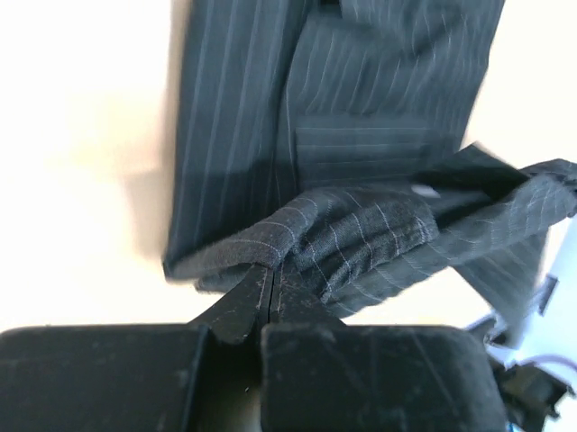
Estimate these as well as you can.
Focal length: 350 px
nearer the camera? pixel <57, 44> or pixel <554, 133>
1. pixel <554, 133>
2. pixel <57, 44>
Answer: 2
nearer the camera? pixel <489, 37> or pixel <196, 173>
1. pixel <196, 173>
2. pixel <489, 37>
Answer: 1
nearer the camera? pixel <109, 103> or pixel <515, 74>
1. pixel <515, 74>
2. pixel <109, 103>
Answer: 2
